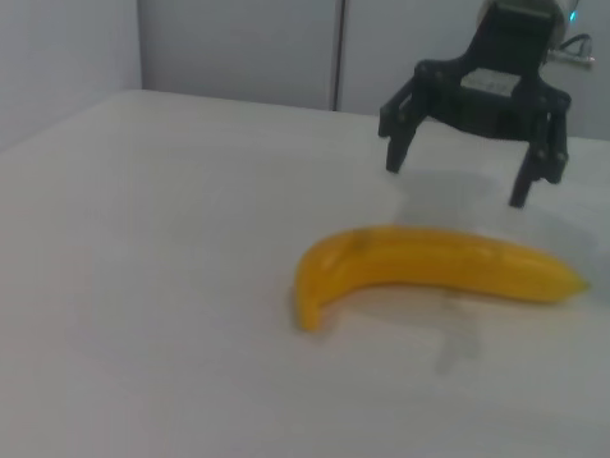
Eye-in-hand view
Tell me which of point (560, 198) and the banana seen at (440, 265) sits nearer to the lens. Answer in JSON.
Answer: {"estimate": "banana seen at (440, 265)"}
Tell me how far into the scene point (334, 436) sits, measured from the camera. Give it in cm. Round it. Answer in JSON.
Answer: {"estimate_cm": 37}
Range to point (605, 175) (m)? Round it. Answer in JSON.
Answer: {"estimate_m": 0.70}
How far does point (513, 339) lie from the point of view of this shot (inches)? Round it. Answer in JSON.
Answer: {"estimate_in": 18}
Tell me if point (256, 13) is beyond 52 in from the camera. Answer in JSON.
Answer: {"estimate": false}
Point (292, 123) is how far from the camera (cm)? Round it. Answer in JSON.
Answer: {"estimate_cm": 81}
